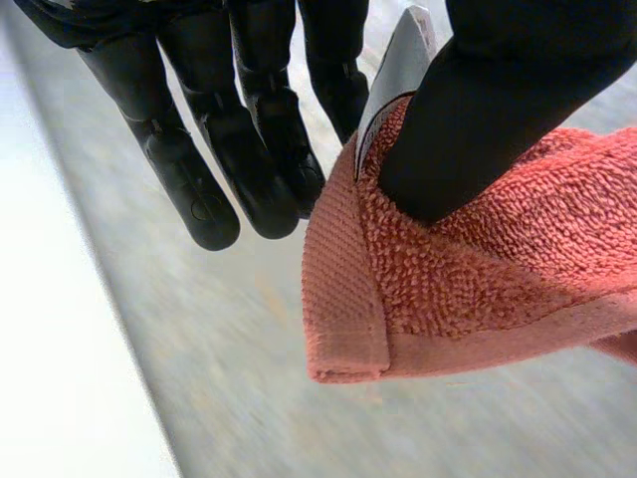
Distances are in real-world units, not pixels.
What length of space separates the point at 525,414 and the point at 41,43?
1.113 meters

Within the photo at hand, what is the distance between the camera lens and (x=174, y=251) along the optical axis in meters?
0.622

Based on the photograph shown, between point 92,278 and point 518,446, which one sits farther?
point 92,278

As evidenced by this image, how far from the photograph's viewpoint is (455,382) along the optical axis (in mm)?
486

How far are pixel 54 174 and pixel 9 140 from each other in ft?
0.271

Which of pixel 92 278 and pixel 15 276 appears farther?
pixel 92 278

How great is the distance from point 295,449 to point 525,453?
0.909ft

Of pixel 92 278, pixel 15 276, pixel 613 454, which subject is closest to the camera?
pixel 613 454

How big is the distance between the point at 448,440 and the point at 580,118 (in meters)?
0.472

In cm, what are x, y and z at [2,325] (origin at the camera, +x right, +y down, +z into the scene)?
(-38.1, 9.9, 46.5)

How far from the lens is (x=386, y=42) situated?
643mm

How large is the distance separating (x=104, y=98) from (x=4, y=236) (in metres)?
0.342

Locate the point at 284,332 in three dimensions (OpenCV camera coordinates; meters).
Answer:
(-0.050, 0.126, 0.549)

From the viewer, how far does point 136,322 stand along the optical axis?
1.973 ft

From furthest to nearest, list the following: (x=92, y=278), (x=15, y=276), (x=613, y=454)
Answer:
(x=92, y=278), (x=15, y=276), (x=613, y=454)

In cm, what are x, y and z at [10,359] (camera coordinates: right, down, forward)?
(-35.8, 13.6, 44.8)

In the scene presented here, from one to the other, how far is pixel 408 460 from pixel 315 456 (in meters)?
0.117

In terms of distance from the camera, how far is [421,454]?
0.472 meters

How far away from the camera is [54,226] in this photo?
0.616 m

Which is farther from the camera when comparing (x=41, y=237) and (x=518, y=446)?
(x=41, y=237)

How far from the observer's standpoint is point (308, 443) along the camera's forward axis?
1.649ft

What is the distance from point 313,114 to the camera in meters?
0.635

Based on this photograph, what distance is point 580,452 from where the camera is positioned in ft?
1.443
